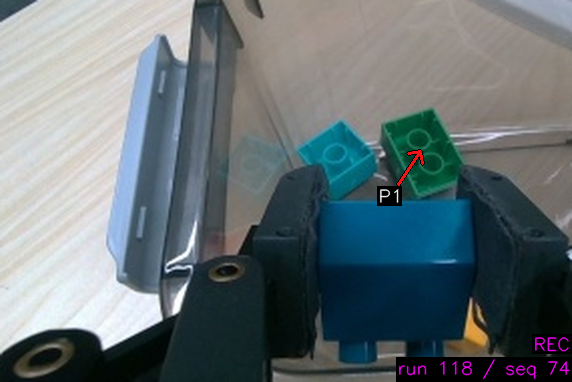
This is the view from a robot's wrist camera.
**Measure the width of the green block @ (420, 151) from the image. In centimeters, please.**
3.5 centimeters

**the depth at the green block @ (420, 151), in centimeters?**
23.6 centimeters

